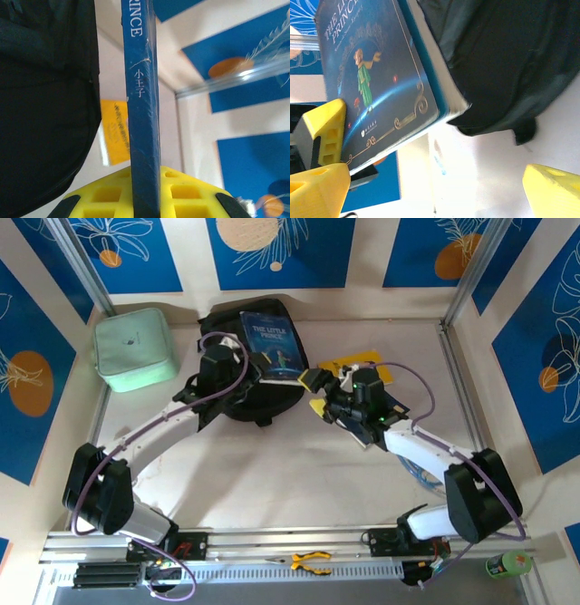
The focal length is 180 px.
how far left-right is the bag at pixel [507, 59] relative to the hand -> Right: 0.099 m.
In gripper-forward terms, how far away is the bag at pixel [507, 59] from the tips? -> 0.183 m.
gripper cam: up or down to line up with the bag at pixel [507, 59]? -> Up.
